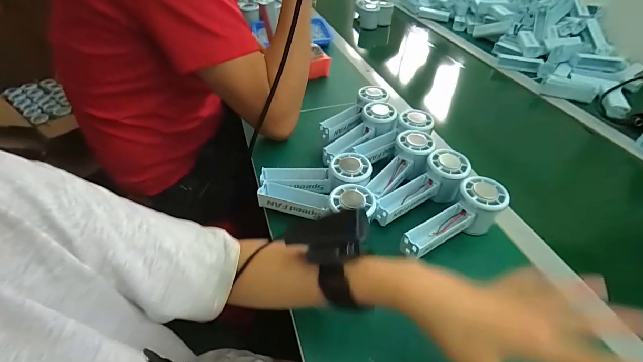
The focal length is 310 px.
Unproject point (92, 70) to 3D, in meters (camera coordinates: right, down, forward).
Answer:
(-0.351, -0.169, 0.479)

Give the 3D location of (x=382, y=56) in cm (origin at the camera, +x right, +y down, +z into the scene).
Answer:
(24.8, -50.8, 127.3)

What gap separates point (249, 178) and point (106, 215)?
0.450 meters

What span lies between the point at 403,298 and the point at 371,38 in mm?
983

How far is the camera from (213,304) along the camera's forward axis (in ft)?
0.958

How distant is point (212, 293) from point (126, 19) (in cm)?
37.8

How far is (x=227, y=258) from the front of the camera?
30.4cm

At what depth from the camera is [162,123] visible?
560 mm

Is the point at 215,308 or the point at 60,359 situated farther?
the point at 215,308

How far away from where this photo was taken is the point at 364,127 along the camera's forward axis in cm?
52.5

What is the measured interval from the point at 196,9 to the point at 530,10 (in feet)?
2.841

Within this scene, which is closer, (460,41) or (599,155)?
(599,155)

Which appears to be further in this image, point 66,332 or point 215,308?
point 215,308

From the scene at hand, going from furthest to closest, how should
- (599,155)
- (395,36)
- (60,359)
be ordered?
1. (395,36)
2. (599,155)
3. (60,359)

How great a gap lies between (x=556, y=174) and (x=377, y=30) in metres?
0.680

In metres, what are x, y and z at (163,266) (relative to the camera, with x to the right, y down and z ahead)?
(-0.127, 0.069, 0.250)

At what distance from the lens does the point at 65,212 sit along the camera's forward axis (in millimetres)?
189

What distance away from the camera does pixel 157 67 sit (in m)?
0.503

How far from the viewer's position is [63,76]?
0.477 m

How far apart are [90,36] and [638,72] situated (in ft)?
3.640

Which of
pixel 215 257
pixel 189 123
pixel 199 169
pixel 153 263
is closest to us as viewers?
pixel 153 263

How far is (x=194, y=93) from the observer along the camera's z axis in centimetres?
56.1

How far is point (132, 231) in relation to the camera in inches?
9.22
